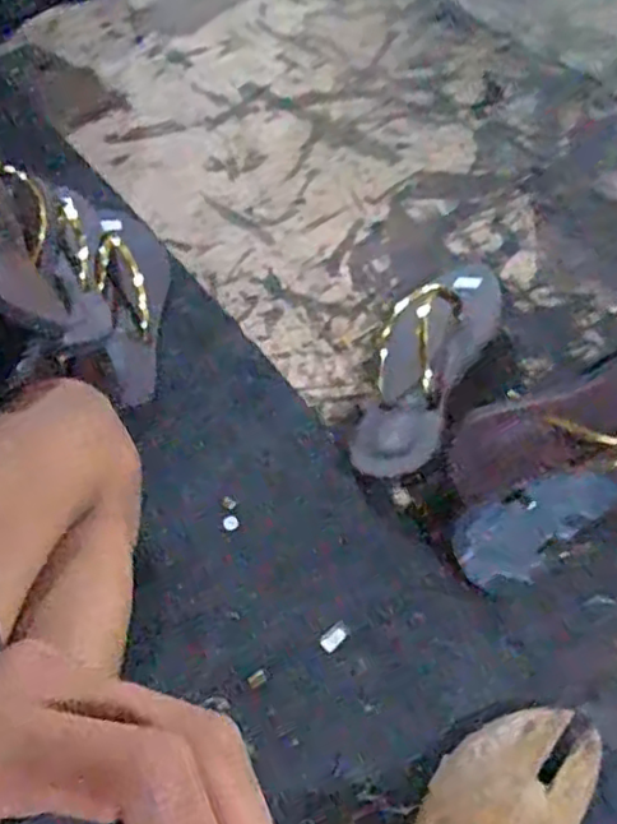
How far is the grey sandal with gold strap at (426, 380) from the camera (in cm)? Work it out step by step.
Edges: (473, 266), (367, 477)
Physical span ≈ 20.1 cm
Span in pixels = √((473 − 367)² + (477 − 266)²) = 236 px
Focal length ≈ 800 px
Distance from the camera = focal length × physical span ÷ span in pixels = 800 × 20.1 ÷ 236 = 68.1 cm
